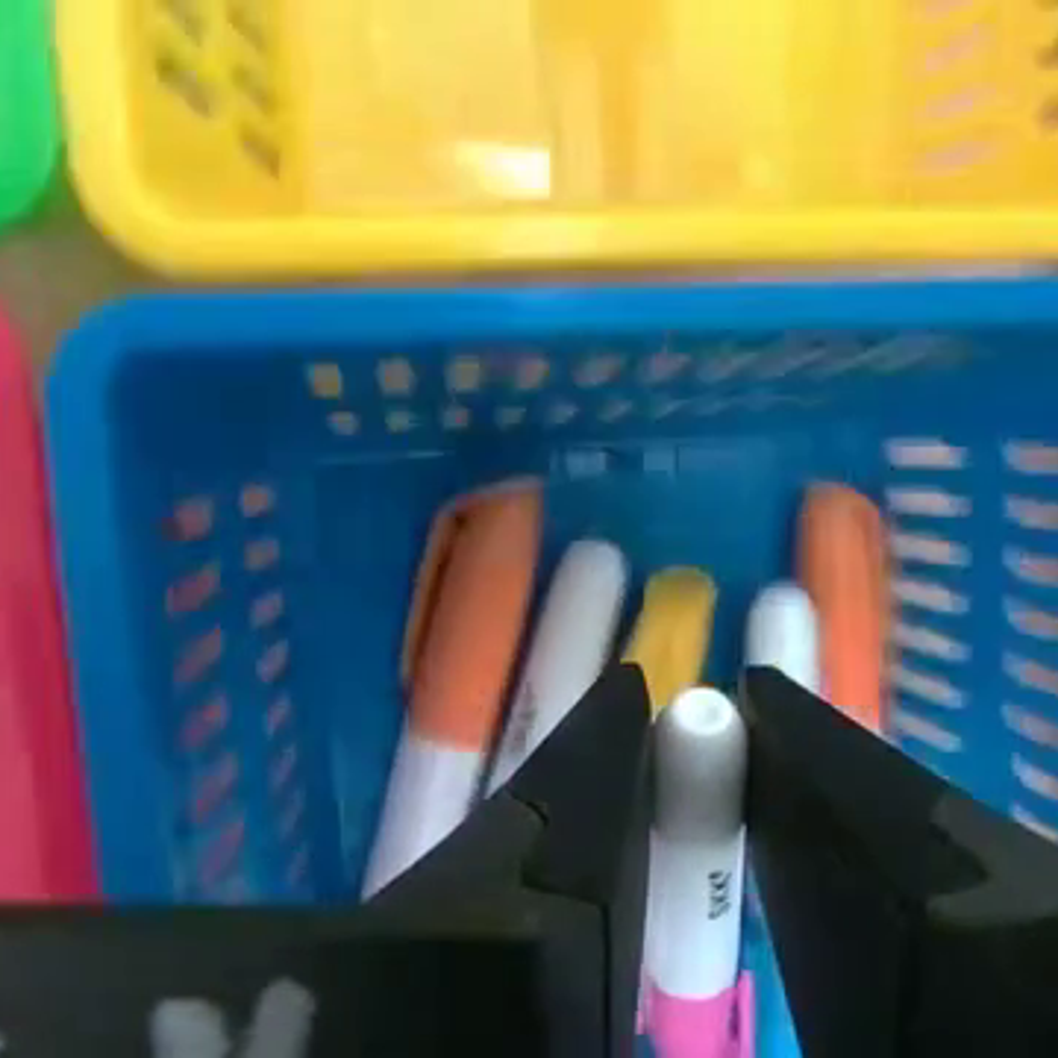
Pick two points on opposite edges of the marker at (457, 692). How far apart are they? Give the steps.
Real size ≈ 1.4 cm
Edges: (405, 681), (500, 701)
Size in the image = sqrt((500 - 405)^2 + (701 - 681)^2) = 97 px
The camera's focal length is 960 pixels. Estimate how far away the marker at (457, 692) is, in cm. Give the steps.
Distance from the camera = focal length * real size / size in the image = 960 * 1.4 / 97 = 13.9 cm
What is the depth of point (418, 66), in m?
0.132
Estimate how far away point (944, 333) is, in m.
0.098
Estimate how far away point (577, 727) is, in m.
0.088
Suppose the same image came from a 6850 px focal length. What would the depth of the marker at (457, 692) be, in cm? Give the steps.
Distance from the camera = focal length * real size / size in the image = 6850 * 1.4 / 97 = 98.9 cm
